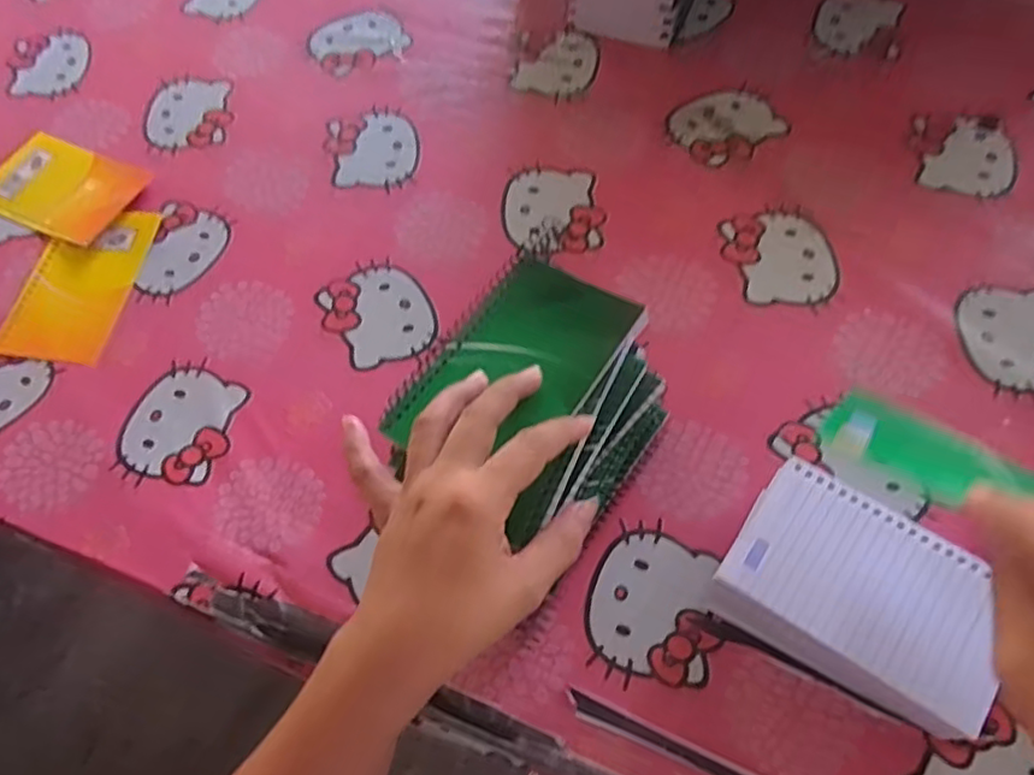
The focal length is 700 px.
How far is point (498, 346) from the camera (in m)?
0.354
